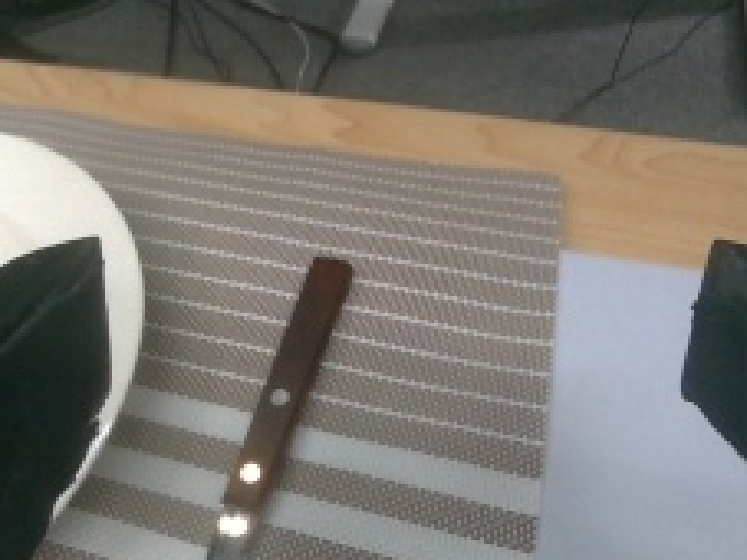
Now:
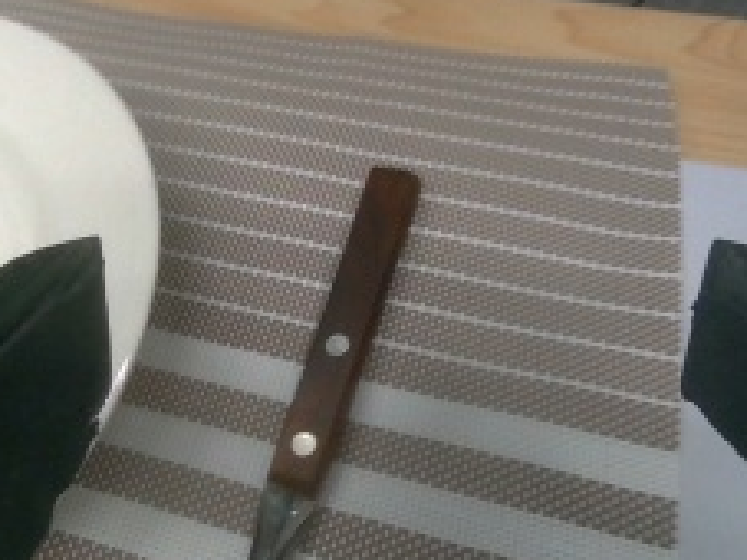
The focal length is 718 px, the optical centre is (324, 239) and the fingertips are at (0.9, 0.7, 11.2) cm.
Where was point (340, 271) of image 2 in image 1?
[285, 339]
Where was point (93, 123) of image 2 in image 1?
[91, 220]
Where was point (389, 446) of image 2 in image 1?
[319, 476]
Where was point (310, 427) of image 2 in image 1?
[256, 460]
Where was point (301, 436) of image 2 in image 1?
[249, 466]
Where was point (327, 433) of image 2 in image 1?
[269, 465]
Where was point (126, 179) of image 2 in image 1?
[117, 265]
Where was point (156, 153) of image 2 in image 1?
[143, 244]
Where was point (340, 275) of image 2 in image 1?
[285, 342]
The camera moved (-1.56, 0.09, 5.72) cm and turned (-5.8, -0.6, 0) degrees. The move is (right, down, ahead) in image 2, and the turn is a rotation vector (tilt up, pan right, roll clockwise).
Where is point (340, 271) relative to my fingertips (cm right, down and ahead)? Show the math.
Same point in image 1: (285, 339)
Lens distortion: small
Corrected for the turn = (285, 339) rotated by (5.8, 0.6, 0) degrees = (293, 266)
Parallax in x = 293 - 340 = -47 px
Pixels from centre = 293 - 324 = -31 px
Depth = (focal length * move right - pixels from centre * move ahead) / parallax = (718 * (-1.56) - (-31) * 5.72) / (-47) = (-1120.08 - (-177.32)) / (-47) = -942.76 / (-47) = 20.1 cm
Right of the camera = (x - centre x) * depth / focal length = (340 - 324) * 20.1 / 718 = 0.4 cm
Down from the camera = (y - centre y) * depth / focal length = (271 - 239) * 20.1 / 718 = 0.9 cm
From the fingertips = (right, down, depth) - fingertips = (0.4, 0.9, 20.1) - (0.9, 0.7, 11.2) = (-0.5, 0.2, 8.9) cm
If I closed now, would that point be between the fingertips? no
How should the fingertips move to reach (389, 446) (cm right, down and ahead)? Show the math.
Same point in image 1: (319, 476)
Lens distortion: small
Corrected for the turn = (319, 476) rotated by (5.8, 0.6, 0) degrees = (327, 398)
Parallax in x = 327 - 389 = -62 px
Pixels from centre = 327 - 324 = 3 px
Depth = (focal length * move right - pixels from centre * move ahead) / parallax = (718 * (-1.56) - 3 * 5.72) / (-62) = (-1120.08 - 17.16) / (-62) = -1137.24 / (-62) = 18.3 cm
Right of the camera = (x - centre x) * depth / focal length = (389 - 324) * 18.3 / 718 = 1.7 cm
Down from the camera = (y - centre y) * depth / focal length = (446 - 239) * 18.3 / 718 = 5.3 cm
From the fingertips = (right, down, depth) - fingertips = (1.7, 5.3, 18.3) - (0.9, 0.7, 11.2) = (0.8, 4.6, 7.1) cm
If I closed now, would that point be between the fingertips? no
